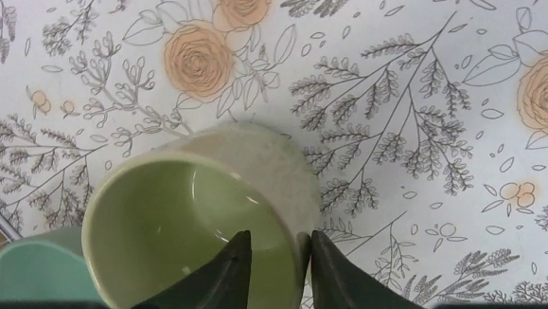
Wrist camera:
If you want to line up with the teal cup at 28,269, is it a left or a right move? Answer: left
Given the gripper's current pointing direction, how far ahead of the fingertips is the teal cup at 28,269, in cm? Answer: 2.1cm
